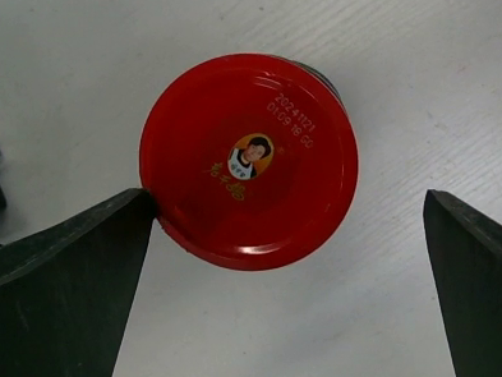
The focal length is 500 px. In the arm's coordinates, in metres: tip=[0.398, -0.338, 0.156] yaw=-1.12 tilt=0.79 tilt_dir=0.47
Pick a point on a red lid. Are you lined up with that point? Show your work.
Red lid: at (249, 151)
Spot straight below the gripper: (285, 200)
Offset right in the image ≈ -0.011 m
Offset up in the image ≈ 0.014 m
Image right, in the arm's axes = (cos(yaw), sin(yaw)) = (cos(-1.12), sin(-1.12)) = (0.436, -0.900)
Image up, in the arm's axes = (-sin(yaw), cos(yaw)) = (0.900, 0.436)
Move = offset right × image right + offset up × image up = -0.011 × (0.436, -0.900) + 0.014 × (0.900, 0.436) = (0.008, 0.016) m
New position = tip + move = (0.398, -0.338) + (0.008, 0.016) = (0.406, -0.322) m
Length of the move = √(0.008² + 0.016²) = 0.018 m
Lined up (within 0.02 m)? 0.018 < 0.02, so yes
